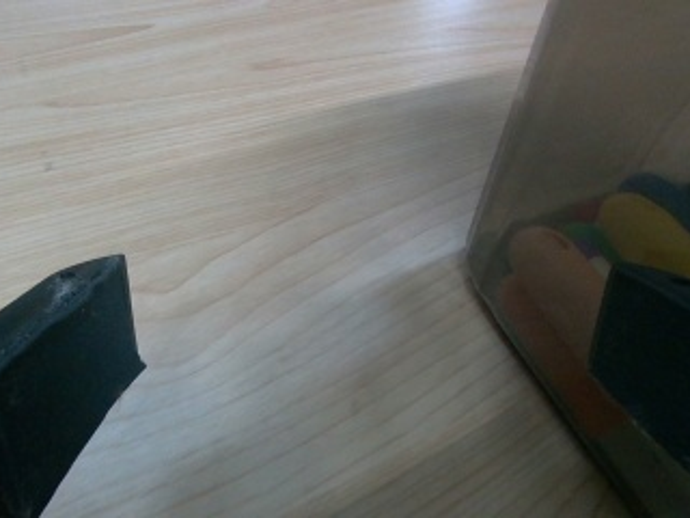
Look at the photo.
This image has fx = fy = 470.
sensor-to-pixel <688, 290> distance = 77 millimetres
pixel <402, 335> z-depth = 145 millimetres
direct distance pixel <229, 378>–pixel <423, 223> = 88 millimetres
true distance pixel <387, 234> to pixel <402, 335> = 40 millimetres
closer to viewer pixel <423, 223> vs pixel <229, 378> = pixel <229, 378>
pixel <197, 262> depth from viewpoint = 153 millimetres
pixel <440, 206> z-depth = 180 millimetres
